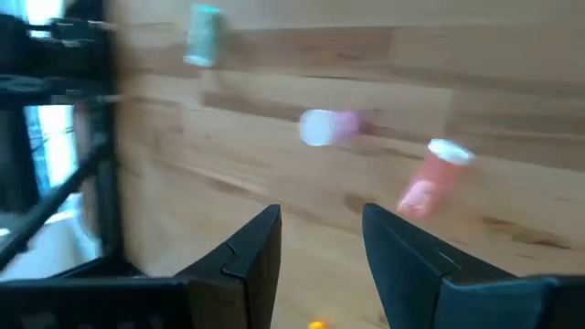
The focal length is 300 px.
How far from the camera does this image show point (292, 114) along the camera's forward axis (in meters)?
0.29

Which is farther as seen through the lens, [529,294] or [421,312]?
[421,312]

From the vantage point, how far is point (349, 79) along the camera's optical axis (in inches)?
9.95

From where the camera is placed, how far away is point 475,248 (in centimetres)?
22.3

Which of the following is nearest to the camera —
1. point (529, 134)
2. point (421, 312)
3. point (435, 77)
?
point (421, 312)

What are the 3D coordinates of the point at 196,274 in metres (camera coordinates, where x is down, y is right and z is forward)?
(0.022, -0.020, 0.058)

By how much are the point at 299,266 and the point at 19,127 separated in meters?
0.75

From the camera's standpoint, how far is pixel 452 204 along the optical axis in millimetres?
226

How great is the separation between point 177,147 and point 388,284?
0.38 meters

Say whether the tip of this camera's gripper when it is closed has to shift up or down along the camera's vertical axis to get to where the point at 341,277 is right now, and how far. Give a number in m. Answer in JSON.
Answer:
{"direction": "down", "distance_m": 0.094}

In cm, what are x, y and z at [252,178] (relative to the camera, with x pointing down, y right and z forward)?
(1.6, -5.2, 33.8)

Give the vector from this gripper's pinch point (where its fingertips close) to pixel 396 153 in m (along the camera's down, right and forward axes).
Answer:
(-0.027, 0.070, 0.134)

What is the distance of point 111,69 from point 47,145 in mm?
408

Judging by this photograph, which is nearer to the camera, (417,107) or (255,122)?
(417,107)

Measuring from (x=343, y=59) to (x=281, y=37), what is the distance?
0.226 ft

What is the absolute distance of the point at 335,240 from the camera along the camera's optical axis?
292 mm

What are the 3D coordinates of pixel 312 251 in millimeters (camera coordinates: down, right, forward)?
(91, 14, 310)

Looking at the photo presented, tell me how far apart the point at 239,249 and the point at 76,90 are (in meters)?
0.51

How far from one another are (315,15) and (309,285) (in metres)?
0.27

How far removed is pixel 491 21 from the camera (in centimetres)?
19.2

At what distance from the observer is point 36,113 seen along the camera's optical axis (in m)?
0.68

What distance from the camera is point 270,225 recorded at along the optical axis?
84 mm

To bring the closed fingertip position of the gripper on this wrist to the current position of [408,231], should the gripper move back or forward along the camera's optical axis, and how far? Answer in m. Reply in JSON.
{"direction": "back", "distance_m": 0.028}

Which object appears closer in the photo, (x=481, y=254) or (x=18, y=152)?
(x=481, y=254)

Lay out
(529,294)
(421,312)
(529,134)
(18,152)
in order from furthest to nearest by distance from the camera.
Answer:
(18,152), (529,134), (421,312), (529,294)

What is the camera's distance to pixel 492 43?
0.19m

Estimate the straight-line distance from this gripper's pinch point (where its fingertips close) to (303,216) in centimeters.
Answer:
20.1
